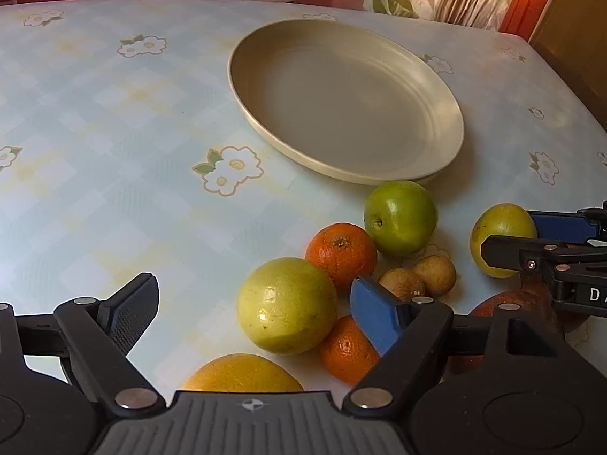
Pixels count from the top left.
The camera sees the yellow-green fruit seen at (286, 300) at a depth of one hundred seventy-one millimetres.
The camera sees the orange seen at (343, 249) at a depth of two hundred four millimetres.
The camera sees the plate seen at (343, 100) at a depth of three hundred twenty-one millimetres.
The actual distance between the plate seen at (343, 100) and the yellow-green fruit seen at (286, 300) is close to two hundred two millimetres.
